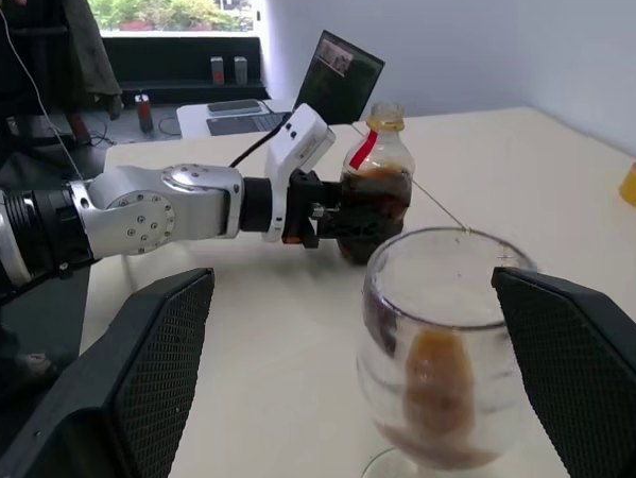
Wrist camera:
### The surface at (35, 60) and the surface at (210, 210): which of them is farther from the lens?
That would be the surface at (35, 60).

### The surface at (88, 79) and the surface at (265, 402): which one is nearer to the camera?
The surface at (265, 402) is nearer.

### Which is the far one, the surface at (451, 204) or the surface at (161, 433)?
Farther: the surface at (451, 204)

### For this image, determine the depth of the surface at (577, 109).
Roughly 69.2 cm.

